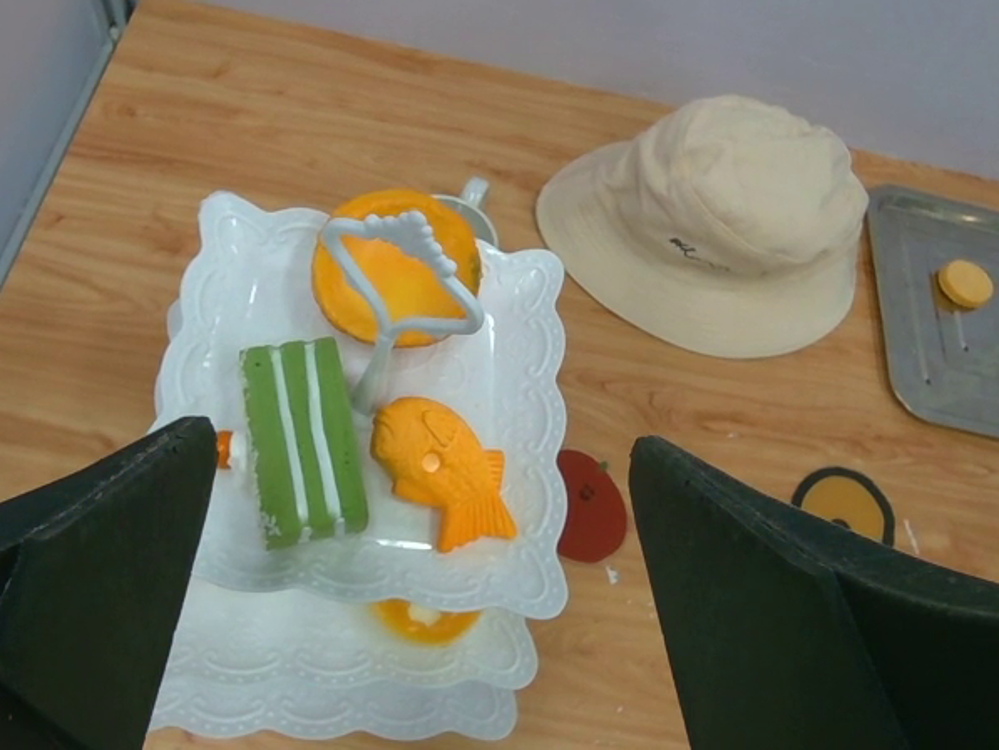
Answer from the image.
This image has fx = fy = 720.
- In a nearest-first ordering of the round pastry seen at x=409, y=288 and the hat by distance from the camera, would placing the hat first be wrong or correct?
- wrong
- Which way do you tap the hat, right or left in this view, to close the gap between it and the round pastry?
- left
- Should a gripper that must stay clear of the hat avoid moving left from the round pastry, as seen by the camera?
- no
